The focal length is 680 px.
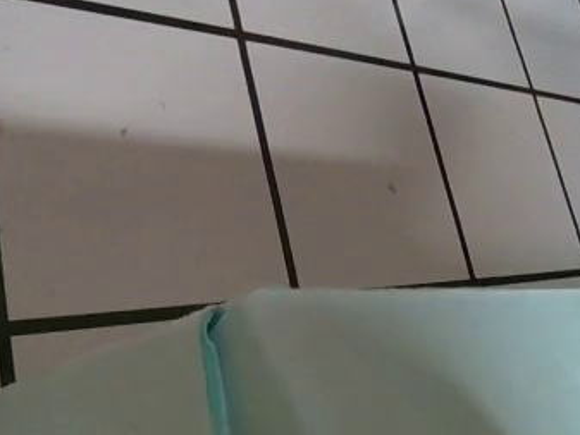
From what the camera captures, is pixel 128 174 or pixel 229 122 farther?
pixel 229 122

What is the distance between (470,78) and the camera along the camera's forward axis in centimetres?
35.0

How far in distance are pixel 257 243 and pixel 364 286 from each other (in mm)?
49

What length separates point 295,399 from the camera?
3.21 inches

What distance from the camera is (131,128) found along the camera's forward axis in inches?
8.18

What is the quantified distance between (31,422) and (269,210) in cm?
12.4

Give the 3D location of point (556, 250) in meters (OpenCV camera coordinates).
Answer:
(0.129, 0.016, 0.349)

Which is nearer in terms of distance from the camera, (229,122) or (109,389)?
(109,389)

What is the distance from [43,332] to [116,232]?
0.037 metres

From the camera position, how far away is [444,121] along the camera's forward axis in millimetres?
322

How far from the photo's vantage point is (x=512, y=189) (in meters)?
0.340

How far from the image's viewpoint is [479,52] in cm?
36.2

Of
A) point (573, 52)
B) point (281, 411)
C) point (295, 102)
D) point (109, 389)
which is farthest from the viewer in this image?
point (573, 52)

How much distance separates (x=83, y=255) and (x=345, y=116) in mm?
132

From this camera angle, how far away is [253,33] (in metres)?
0.258

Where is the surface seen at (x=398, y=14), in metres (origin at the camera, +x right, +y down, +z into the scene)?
(0.049, -0.094, 0.326)

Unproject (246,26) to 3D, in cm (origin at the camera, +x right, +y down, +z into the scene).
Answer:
(-1.7, -7.1, 25.6)

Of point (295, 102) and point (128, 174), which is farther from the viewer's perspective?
point (295, 102)

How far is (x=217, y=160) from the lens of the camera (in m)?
0.226

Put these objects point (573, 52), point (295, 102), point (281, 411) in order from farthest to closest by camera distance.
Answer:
point (573, 52)
point (295, 102)
point (281, 411)

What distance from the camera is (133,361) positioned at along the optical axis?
0.098 m

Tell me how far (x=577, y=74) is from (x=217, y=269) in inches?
12.12

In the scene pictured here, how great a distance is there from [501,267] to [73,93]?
0.669 ft
